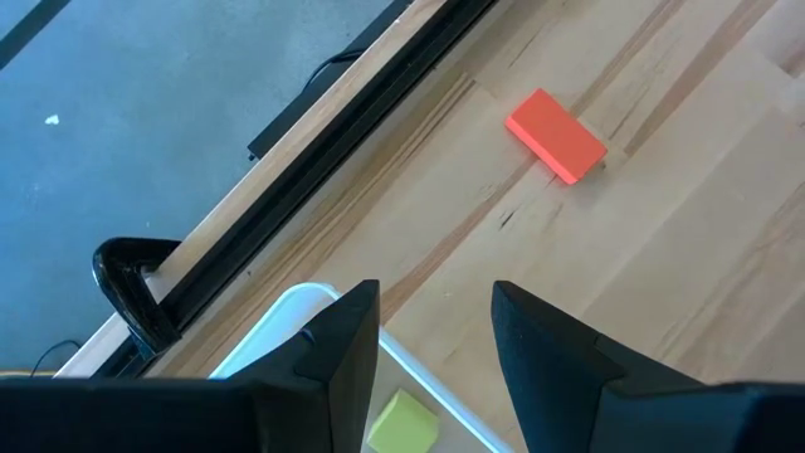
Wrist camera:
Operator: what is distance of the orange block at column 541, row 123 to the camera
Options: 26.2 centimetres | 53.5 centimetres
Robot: 26.2 centimetres
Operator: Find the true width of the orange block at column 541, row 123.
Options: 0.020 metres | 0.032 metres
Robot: 0.032 metres
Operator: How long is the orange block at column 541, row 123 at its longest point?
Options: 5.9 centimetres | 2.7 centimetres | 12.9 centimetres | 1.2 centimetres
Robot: 5.9 centimetres
